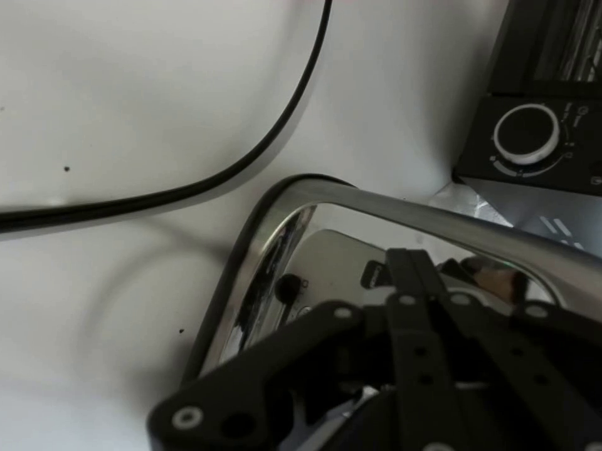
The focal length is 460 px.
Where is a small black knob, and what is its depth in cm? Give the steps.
Location: (286, 289)
Opposite edges: (279, 301), (294, 275)
Size in the image = sqrt((294 - 279)^2 + (301 - 275)^2) = 30 px
Physical size ≈ 1.3 cm
Distance = focal length * physical size / size in the image = 460 * 1.3 / 30 = 19.9 cm
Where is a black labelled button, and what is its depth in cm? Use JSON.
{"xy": [373, 273], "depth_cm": 18.7}
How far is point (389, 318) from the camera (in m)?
0.118
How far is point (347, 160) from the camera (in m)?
0.298
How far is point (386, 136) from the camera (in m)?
0.321
